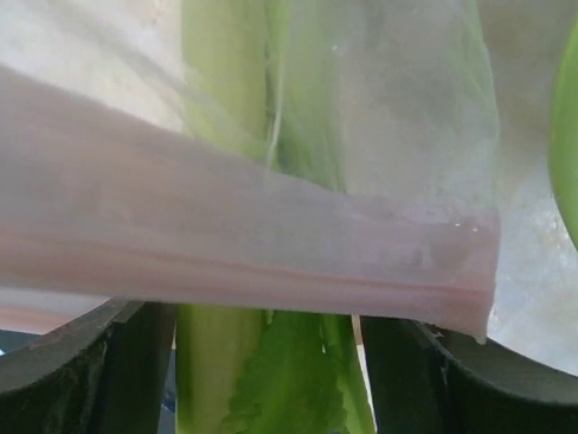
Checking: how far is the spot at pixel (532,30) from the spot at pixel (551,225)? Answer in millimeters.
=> I'd say 70 millimeters.
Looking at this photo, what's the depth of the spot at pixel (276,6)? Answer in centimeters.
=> The spot at pixel (276,6) sits about 14.9 centimeters away.
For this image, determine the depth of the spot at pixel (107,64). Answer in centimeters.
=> It's 23.5 centimeters away.
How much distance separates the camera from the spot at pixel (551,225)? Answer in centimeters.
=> 18.9 centimeters from the camera.
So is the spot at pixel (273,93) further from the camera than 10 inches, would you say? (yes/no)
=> no
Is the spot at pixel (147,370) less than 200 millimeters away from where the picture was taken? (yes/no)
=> yes
